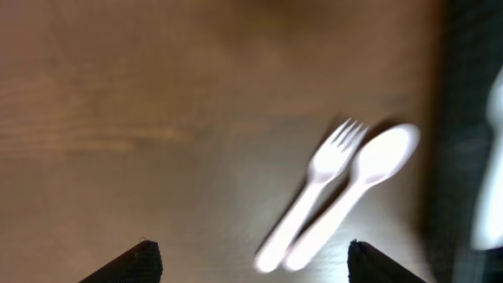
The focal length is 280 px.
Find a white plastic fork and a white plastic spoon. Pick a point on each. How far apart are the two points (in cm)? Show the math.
White plastic fork: pixel (314, 186), depth ~ 24.8 cm
White plastic spoon: pixel (362, 186), depth ~ 23.9 cm
Offset in the image plane ~ 3.9 cm
Depth offset = 24.8 - 23.9 = 0.9 cm
Distance = sqrt(offset in the image plane**2 + depth offset**2) = sqrt(3.9**2 + 0.9**2) = 4.0 cm
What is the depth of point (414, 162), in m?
0.233
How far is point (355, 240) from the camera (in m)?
0.256
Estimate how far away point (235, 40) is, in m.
0.230
